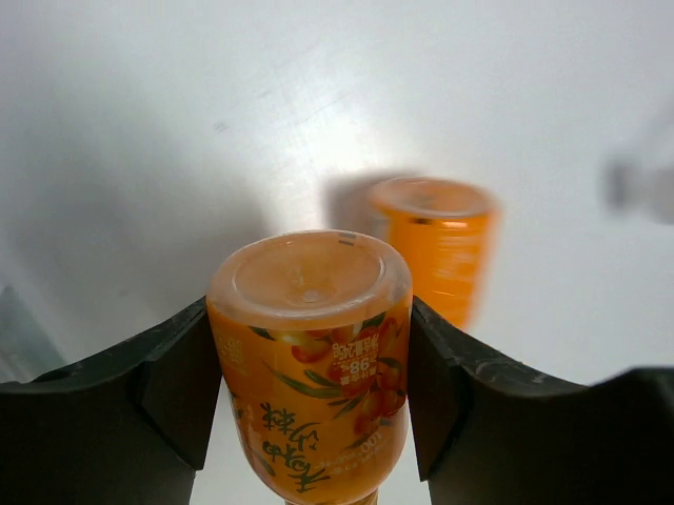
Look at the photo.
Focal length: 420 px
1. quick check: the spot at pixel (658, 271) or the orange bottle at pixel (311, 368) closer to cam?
orange bottle at pixel (311, 368)
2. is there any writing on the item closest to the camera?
yes, there's writing printed on it, including some big dark characters.
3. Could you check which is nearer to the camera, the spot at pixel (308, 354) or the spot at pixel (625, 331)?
spot at pixel (308, 354)
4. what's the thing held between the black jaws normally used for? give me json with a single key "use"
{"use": "holding a drink"}
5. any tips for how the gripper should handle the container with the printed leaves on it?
hold it firmly enough that it doesn't slip, but don't squeeze so hard that it dents.
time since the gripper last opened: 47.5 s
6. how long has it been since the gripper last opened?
47.5 s
